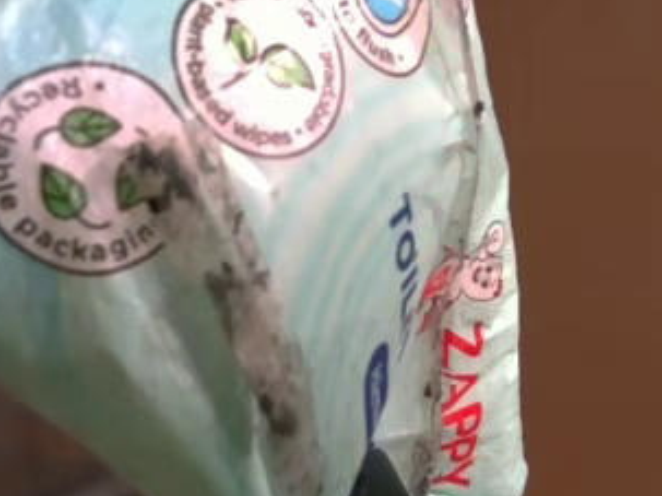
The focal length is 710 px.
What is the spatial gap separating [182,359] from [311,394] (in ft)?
0.048

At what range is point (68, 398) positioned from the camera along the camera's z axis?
0.203ft

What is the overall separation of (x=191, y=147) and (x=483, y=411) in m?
0.081

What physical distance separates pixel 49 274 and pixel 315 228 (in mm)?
26

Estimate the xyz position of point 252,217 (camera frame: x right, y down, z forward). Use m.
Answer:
(-0.007, -0.003, 0.066)

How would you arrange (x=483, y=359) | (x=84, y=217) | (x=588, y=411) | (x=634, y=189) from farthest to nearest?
(x=588, y=411), (x=634, y=189), (x=483, y=359), (x=84, y=217)

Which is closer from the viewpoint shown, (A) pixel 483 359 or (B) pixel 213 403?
(B) pixel 213 403

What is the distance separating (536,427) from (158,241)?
1.687ft

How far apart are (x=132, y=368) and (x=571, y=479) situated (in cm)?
52.2

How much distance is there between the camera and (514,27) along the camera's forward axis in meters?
0.503

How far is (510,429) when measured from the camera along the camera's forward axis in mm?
128

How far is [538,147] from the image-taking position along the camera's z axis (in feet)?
1.655

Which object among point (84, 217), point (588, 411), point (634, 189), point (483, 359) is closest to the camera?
point (84, 217)

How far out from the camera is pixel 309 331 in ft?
0.233

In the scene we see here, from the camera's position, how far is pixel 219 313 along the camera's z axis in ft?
0.206

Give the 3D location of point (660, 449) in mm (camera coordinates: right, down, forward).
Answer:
(222, 136, 488)

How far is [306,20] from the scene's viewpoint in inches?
2.93

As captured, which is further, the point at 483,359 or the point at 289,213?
the point at 483,359

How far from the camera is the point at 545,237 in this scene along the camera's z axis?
510mm

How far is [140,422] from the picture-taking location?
2.46 inches

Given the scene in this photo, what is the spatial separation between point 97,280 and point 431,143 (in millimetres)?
45

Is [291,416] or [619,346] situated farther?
[619,346]

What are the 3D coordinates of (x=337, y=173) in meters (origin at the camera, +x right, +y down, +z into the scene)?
(0.001, -0.008, 0.075)
